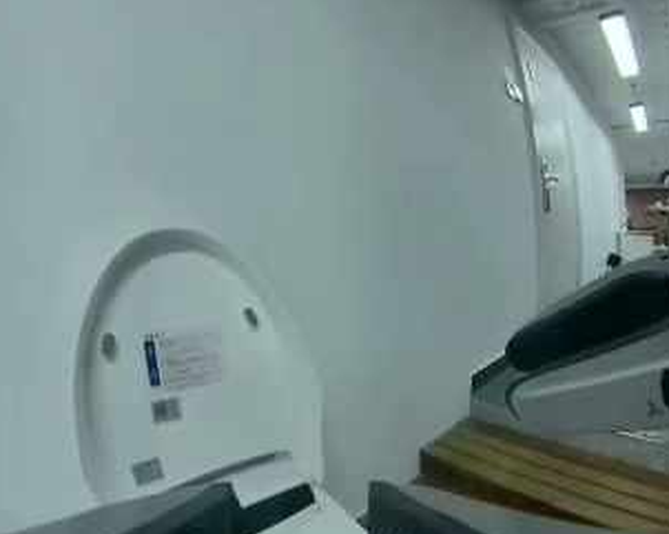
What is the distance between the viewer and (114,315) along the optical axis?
49.1 cm

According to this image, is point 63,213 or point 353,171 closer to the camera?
point 63,213

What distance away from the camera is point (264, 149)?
0.78m

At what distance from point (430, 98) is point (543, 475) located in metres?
1.38

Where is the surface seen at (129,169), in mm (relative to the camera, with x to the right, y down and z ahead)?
(-394, -203, 584)

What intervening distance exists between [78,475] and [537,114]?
278.4 cm

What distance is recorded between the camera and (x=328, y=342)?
0.86m

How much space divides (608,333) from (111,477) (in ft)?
2.12

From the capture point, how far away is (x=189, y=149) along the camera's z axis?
66.3cm

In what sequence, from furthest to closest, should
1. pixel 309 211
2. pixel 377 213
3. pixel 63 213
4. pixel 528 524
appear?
pixel 377 213
pixel 309 211
pixel 63 213
pixel 528 524

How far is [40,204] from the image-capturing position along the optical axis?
476mm

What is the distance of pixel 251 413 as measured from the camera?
0.58 m

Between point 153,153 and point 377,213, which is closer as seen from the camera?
point 153,153

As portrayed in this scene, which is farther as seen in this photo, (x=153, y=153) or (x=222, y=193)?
(x=222, y=193)

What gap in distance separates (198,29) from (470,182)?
44.14 inches

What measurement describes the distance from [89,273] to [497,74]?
81.17 inches

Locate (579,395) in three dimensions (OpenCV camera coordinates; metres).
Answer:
(0.097, 0.047, 0.111)

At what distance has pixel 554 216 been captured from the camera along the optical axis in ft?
6.90

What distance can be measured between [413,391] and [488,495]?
0.43m

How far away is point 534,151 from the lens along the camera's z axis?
1.91 meters

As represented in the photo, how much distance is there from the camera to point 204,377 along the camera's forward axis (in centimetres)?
55.5

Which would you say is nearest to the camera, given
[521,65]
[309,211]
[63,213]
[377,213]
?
[63,213]

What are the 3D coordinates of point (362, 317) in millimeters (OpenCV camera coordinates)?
(79, 143, 937)
